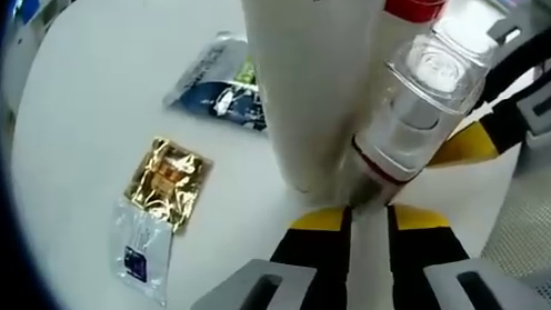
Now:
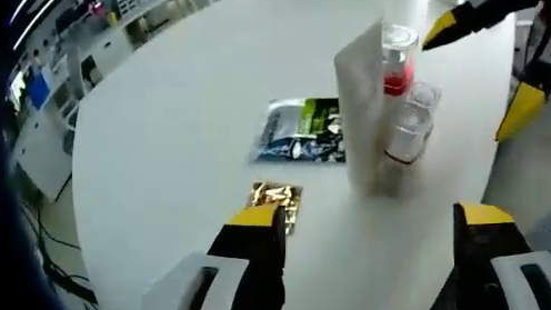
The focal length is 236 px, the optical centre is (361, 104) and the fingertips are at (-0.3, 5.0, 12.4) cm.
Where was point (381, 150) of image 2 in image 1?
[347, 137]
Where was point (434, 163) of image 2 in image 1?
[430, 186]
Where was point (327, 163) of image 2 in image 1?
[257, 133]
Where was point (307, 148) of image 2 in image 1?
[240, 103]
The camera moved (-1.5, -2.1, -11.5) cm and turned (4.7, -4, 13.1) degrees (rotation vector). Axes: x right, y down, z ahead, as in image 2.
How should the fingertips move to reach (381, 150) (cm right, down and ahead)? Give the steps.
Match in image 1: (347, 137)
Lens distortion: small
Without the rotation = (347, 137) rotated by (-4.7, 4, -13.1) degrees = (373, 157)
Disparity in x = 373 - 381 = -8 px, too small to triangulate
Depth ≈ 21.0 cm
Right of the camera = (x - centre x) · depth / focal length = (381 - 361) · 21.0 / 236 = 1.8 cm
Down from the camera = (y - centre y) · depth / focal length = (150 - 104) · 21.0 / 236 = 4.1 cm
Offset = (right, down, depth) - fingertips = (1.8, 4.1, 21.0) - (-0.3, 5.0, 12.4) = (2.1, -0.9, 8.6) cm
If I closed now, would that point be between the fingertips? no
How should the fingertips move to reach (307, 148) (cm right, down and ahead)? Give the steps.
Match in image 1: (240, 103)
Lens distortion: too large to triangulate
Depth ≈ 29.9 cm
Right of the camera ≈ -7.0 cm
Down from the camera ≈ 5.7 cm
Offset = (right, down, depth) - fingertips = (-7.0, 5.7, 29.9) - (-0.3, 5.0, 12.4) = (-6.7, 0.7, 17.5) cm
If I closed now, would that point be between the fingertips? no
